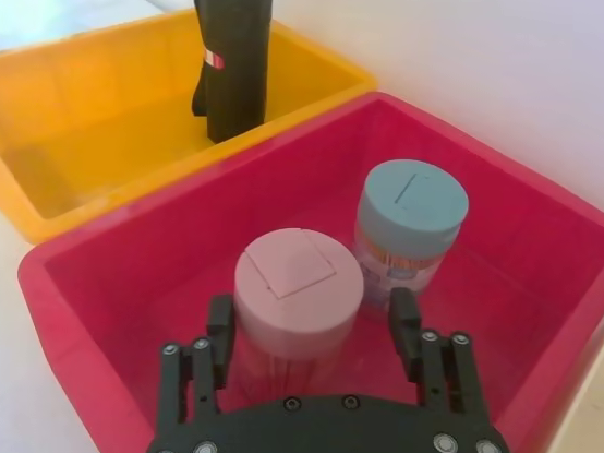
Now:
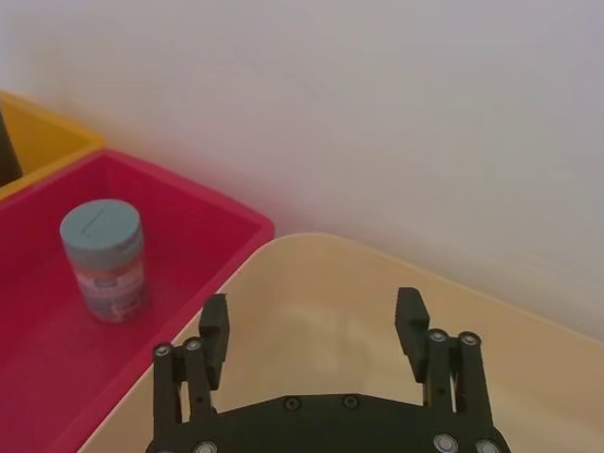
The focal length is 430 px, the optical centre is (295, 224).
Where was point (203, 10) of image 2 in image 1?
out of view
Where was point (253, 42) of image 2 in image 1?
out of view
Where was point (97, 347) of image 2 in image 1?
[364, 350]
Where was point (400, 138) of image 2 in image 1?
out of view
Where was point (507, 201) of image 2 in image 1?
out of view
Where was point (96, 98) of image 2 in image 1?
[363, 30]
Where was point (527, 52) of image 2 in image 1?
out of view
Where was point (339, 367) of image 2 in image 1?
out of view
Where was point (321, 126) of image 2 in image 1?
out of view
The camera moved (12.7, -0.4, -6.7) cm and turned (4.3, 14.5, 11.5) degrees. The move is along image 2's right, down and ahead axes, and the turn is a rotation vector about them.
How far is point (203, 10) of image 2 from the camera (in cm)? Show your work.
Same point in image 1: out of view, so can't triangulate
Depth ≈ 29.7 cm
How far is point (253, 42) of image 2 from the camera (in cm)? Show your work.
Same point in image 1: out of view, so can't triangulate
Depth ≈ 29.3 cm
